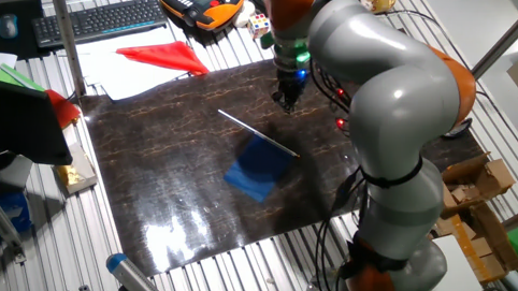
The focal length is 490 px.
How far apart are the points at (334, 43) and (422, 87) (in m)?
0.192
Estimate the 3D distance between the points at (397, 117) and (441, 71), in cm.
11.4
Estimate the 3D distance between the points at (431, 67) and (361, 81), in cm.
14.3
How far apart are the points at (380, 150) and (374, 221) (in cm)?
19.0
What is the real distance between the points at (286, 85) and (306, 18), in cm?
21.9
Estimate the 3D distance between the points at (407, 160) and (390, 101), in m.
0.111
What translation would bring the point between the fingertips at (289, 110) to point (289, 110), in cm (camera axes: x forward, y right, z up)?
-2.3, -0.3, -0.3
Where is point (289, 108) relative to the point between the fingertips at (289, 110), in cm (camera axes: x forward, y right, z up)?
-2.6, -0.4, 0.0
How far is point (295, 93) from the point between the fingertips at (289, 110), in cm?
6.4
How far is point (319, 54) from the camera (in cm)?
92.3
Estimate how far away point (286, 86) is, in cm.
124.4
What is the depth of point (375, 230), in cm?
92.4
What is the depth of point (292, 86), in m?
1.257
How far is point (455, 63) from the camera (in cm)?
81.5
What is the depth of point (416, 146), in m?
0.794
